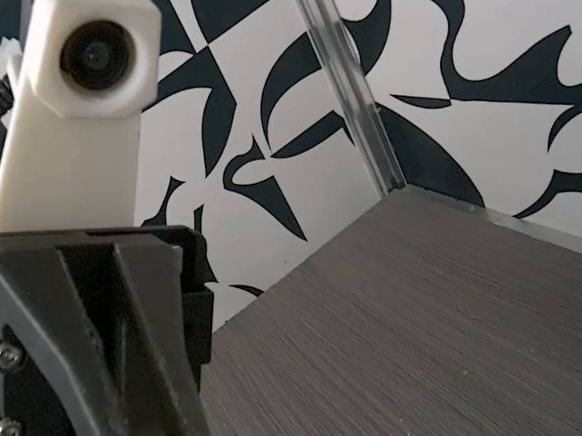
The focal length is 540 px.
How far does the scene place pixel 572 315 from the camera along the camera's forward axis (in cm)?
52.9

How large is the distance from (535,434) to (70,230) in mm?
408

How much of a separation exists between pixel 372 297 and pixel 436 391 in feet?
0.480

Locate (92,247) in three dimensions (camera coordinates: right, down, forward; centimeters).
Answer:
(-6.2, 0.9, 15.8)

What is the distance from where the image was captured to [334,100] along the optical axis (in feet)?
2.611

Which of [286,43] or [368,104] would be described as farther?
[368,104]

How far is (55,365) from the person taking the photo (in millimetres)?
116

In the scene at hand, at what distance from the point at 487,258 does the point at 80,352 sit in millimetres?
560

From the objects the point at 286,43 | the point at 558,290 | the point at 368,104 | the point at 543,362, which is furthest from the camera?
the point at 368,104

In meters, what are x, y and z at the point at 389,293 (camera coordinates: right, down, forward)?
(0.099, 0.078, 0.639)

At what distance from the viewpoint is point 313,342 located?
62.5 cm

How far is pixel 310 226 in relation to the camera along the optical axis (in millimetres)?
828

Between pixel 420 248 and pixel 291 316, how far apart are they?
0.167 m

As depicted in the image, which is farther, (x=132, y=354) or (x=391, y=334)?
(x=391, y=334)

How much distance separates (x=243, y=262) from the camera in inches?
31.09

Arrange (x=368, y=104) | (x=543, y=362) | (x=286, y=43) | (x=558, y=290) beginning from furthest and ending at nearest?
(x=368, y=104), (x=286, y=43), (x=558, y=290), (x=543, y=362)

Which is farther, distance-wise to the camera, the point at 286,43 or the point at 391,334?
the point at 286,43

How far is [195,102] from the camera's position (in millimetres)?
696

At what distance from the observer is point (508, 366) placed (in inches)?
20.13

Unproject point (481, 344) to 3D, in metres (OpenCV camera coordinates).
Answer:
(0.161, 0.106, 0.539)

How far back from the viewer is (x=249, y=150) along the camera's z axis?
750 mm

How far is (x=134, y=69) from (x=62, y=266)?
0.057 metres

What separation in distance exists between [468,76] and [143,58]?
20.80 inches
